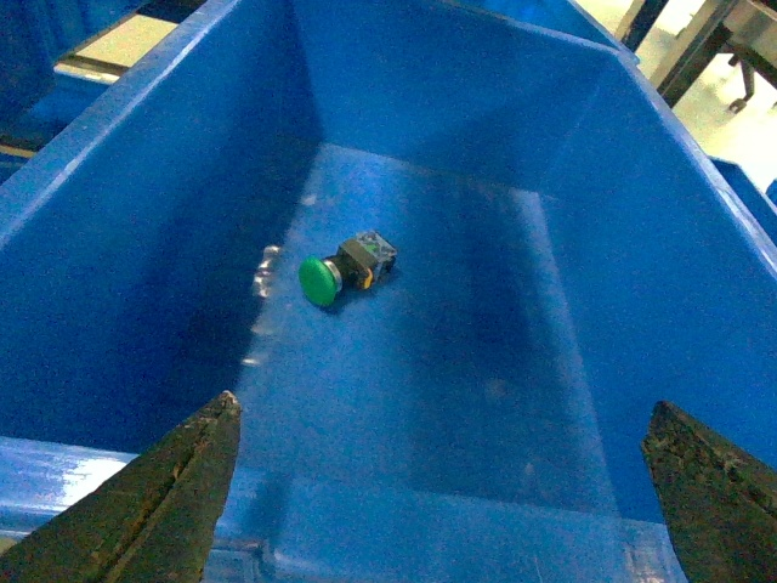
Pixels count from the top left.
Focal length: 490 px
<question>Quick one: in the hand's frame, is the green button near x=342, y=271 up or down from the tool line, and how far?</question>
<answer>The gripper should go 9.7 cm down.</answer>
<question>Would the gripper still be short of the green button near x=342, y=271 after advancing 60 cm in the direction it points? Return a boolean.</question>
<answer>false</answer>
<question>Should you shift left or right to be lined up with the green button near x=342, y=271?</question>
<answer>Looks like left.</answer>
